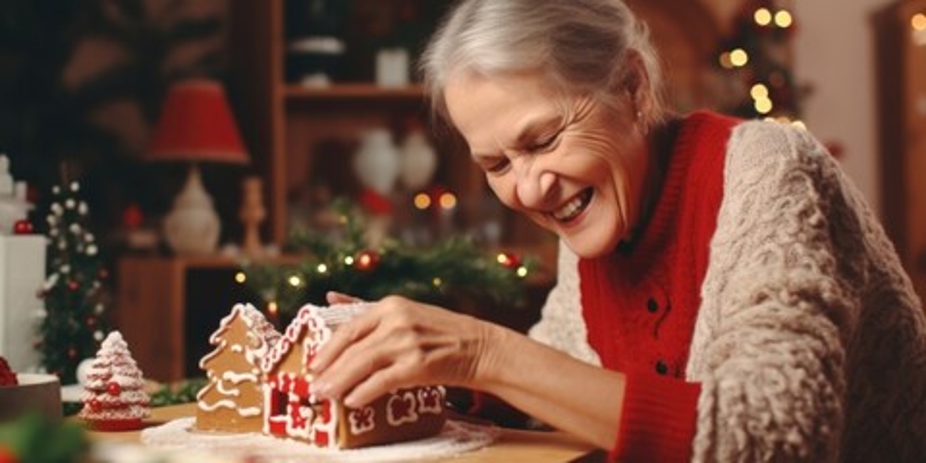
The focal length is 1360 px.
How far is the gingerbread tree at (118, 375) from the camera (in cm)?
126.7
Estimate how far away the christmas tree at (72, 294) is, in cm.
181.0
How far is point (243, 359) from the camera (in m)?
1.24
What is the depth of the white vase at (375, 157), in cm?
382.4
